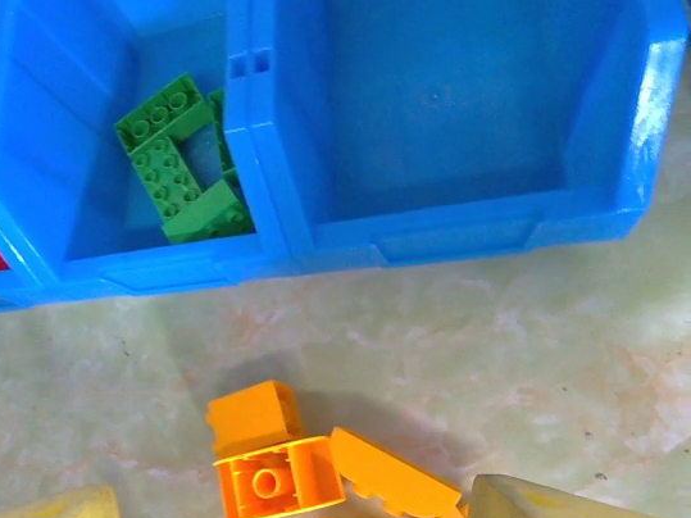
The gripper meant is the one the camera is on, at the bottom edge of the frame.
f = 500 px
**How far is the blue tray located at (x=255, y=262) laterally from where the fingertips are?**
left 1.7 centimetres

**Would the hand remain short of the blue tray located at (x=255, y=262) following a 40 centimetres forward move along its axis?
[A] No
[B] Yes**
[A] No

